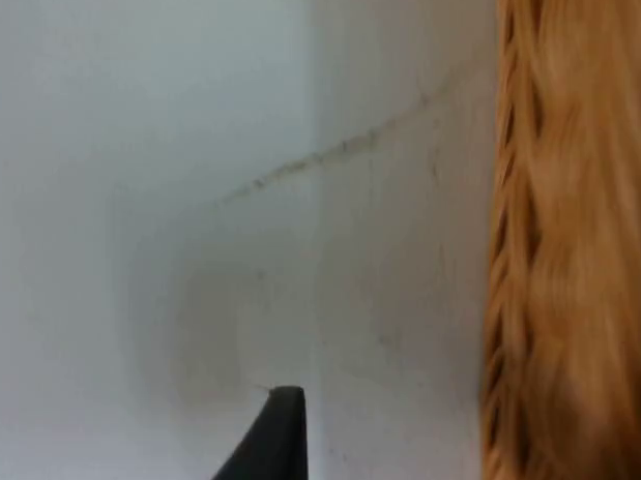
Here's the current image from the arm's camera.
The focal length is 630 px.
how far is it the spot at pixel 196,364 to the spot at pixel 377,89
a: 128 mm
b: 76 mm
b
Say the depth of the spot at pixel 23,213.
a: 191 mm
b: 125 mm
b
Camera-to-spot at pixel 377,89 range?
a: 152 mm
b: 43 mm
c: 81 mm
a
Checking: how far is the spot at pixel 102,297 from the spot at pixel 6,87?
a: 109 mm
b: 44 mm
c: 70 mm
b
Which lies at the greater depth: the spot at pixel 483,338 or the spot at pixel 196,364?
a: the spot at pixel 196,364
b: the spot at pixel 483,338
b
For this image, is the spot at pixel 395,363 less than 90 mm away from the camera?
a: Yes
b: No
b
